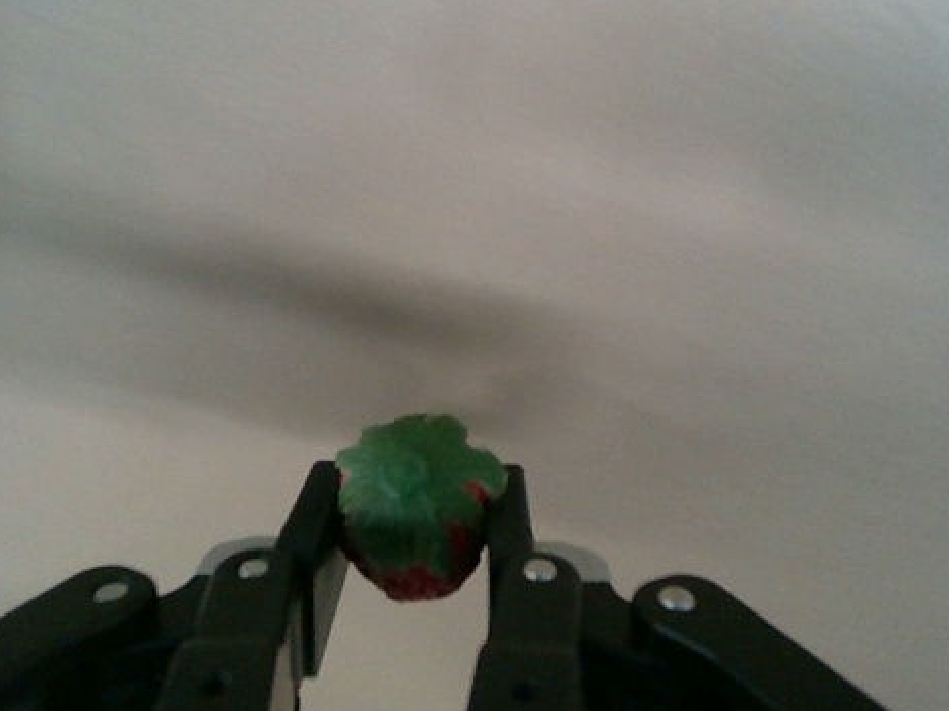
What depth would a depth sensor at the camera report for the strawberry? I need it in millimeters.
136 mm

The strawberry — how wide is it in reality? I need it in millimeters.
26 mm

